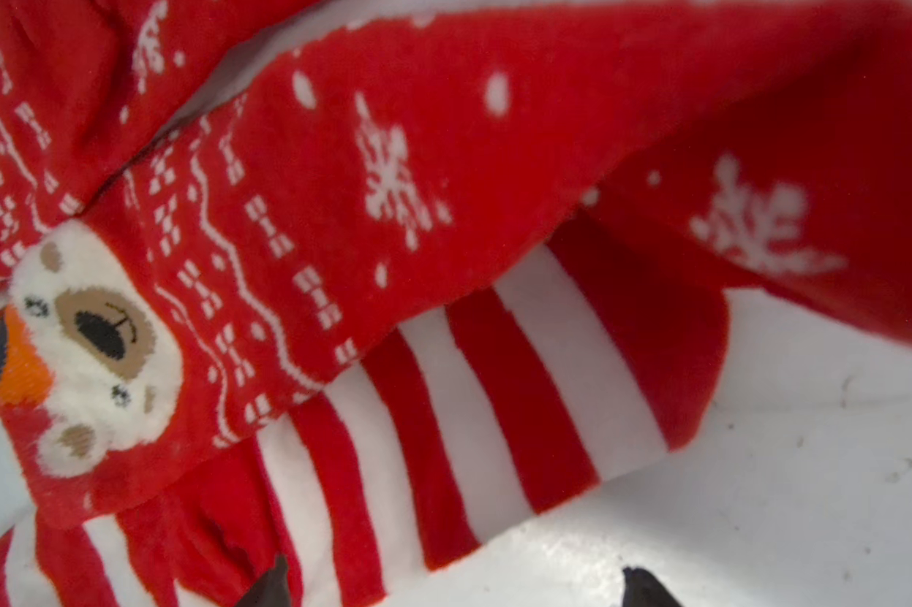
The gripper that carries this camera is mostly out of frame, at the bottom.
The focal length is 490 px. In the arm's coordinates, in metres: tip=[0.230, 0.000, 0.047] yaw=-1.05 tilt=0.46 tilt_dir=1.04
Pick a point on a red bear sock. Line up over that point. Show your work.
Red bear sock: pixel (379, 192)
Where the gripper would land: (478, 553)
Error right in the picture ≈ -0.013 m
Error up in the picture ≈ 0.071 m
Picture right, in the arm's axes = (cos(yaw), sin(yaw)) = (cos(-1.05), sin(-1.05)) = (0.498, -0.867)
Picture up, in the arm's axes = (-sin(yaw), cos(yaw)) = (0.867, 0.498)
Move = error right · picture right + error up · picture up = -0.013 · (0.498, -0.867) + 0.071 · (0.867, 0.498) = (0.055, 0.047) m
Goal = tip + move = (0.230, 0.000) + (0.055, 0.047) = (0.285, 0.047) m
Distance to move = √(0.055² + 0.047²) = 0.072 m
Already lined up (within 0.02 m)? 0.072 ≥ 0.02, so no
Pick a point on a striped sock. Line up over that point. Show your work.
Striped sock: pixel (456, 418)
Where the gripper would land: (478, 553)
Error right in the picture ≈ -0.006 m
Error up in the picture ≈ 0.028 m
Picture right, in the arm's axes = (cos(yaw), sin(yaw)) = (cos(-1.05), sin(-1.05)) = (0.498, -0.867)
Picture up, in the arm's axes = (-sin(yaw), cos(yaw)) = (0.867, 0.498)
Move = error right · picture right + error up · picture up = -0.006 · (0.498, -0.867) + 0.028 · (0.867, 0.498) = (0.021, 0.019) m
Goal = tip + move = (0.230, 0.000) + (0.021, 0.019) = (0.251, 0.019) m
Distance to move = √(0.021² + 0.019²) = 0.028 m
Already lined up (within 0.02 m)? 0.028 ≥ 0.02, so no
